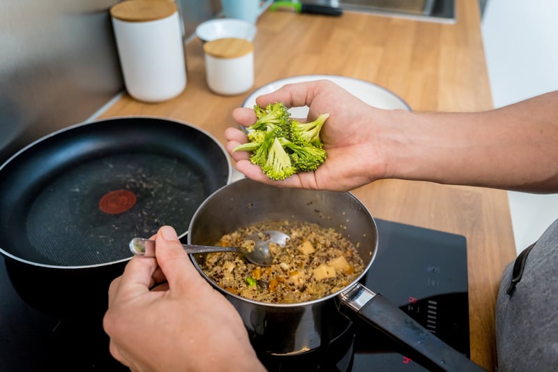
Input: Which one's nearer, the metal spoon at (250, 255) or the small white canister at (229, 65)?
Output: Comparing the metal spoon at (250, 255) with the small white canister at (229, 65), the nearer to the camera is the metal spoon.
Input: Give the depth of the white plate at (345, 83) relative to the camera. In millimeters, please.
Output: The white plate at (345, 83) appears at a camera distance of 853 millimeters.
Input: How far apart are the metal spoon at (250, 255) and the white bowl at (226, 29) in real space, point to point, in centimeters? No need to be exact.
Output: As the crow flies, the metal spoon at (250, 255) to the white bowl at (226, 29) is 51 centimeters.
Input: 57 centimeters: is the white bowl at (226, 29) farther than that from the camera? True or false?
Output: true
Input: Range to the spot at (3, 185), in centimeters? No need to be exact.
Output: The spot at (3, 185) is at a depth of 68 centimeters.
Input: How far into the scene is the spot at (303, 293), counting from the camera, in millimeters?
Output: The distance from the camera to the spot at (303, 293) is 585 millimeters.
